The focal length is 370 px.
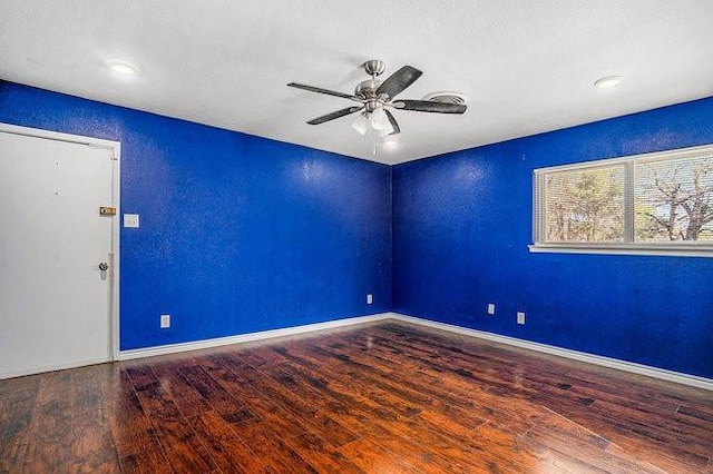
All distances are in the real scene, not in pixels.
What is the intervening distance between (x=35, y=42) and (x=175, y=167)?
5.12 feet

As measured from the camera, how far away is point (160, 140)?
12.3 ft

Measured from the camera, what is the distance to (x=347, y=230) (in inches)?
210

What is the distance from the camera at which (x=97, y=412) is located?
2.46 m

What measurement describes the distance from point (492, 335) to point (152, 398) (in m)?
3.64

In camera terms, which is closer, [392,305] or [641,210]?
[641,210]

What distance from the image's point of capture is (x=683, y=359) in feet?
10.4

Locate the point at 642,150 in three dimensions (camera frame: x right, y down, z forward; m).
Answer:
(2.66, -0.80, 3.43)

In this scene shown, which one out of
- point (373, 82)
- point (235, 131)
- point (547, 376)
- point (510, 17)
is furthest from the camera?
point (235, 131)

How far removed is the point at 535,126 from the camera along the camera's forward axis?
3.94m

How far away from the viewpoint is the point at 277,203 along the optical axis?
461 cm

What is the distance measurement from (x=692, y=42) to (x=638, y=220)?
5.59 ft

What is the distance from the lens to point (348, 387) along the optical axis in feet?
9.62

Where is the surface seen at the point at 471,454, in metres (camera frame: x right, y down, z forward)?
(0.63, 1.19, 2.01)

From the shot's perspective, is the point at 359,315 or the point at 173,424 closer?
the point at 173,424

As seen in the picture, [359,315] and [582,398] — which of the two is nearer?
[582,398]

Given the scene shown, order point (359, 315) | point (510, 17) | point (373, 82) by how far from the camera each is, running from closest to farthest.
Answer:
point (510, 17), point (373, 82), point (359, 315)

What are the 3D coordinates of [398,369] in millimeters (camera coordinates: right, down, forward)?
(383, 1221, 3377)

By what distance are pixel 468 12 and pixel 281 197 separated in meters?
3.13

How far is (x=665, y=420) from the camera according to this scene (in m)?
2.45

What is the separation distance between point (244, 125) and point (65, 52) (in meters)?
1.70

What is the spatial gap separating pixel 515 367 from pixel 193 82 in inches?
149

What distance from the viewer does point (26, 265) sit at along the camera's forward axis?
3094 millimetres
